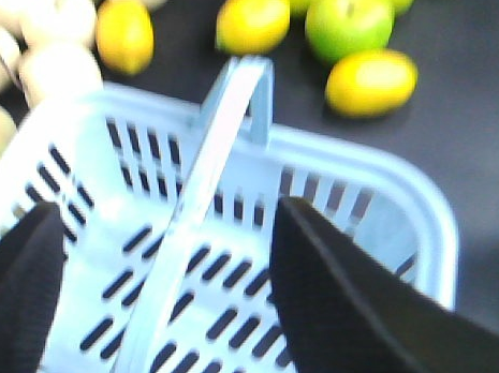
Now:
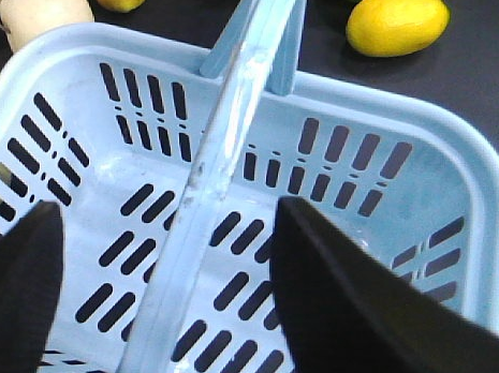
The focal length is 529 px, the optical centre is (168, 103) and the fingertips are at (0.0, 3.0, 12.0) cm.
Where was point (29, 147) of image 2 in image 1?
[43, 191]
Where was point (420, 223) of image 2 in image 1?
[386, 259]
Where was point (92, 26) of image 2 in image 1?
[100, 89]
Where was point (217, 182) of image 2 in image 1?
[194, 216]
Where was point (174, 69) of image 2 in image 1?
[169, 126]
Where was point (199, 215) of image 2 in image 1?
[179, 243]
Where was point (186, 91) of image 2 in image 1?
[180, 145]
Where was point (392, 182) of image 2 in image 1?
[362, 221]
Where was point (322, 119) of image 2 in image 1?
[296, 168]
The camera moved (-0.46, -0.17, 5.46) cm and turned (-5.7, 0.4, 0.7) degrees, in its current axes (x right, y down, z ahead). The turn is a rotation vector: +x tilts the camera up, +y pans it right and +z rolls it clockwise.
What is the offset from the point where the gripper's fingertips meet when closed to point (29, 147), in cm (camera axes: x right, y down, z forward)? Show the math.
In image 1: (43, 191)
Lens distortion: small, but the parallax is too slight for a reliable depth
Estimated depth ~ 34.4 cm
Right of the camera = (x - centre x) * depth / focal length = (29 - 168) * 34.4 / 529 = -9.0 cm
Down from the camera = (y - centre y) * depth / focal length = (147 - 103) * 34.4 / 529 = 2.9 cm
Offset = (right, down, depth) - fingertips = (-9.0, 2.9, 34.4) - (0.0, 3.0, 12.0) = (-9.0, -0.1, 22.4) cm
Would closing now pinch that exact spot? no
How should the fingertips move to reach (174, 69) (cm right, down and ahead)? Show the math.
In image 1: (169, 126)
Lens distortion: small
Without the rotation = (169, 126) rotated by (5.7, -0.4, -0.7) degrees = (165, 73)
Shift in x = 165 - 174 = -9 px, too small to triangulate
Estimated depth ~ 32.3 cm
Right of the camera = (x - centre x) * depth / focal length = (174 - 168) * 32.3 / 529 = 0.4 cm
Down from the camera = (y - centre y) * depth / focal length = (69 - 103) * 32.3 / 529 = -2.1 cm
Offset = (right, down, depth) - fingertips = (0.4, -2.1, 32.3) - (0.0, 3.0, 12.0) = (0.4, -5.1, 20.3) cm
Would closing now pinch that exact spot? no
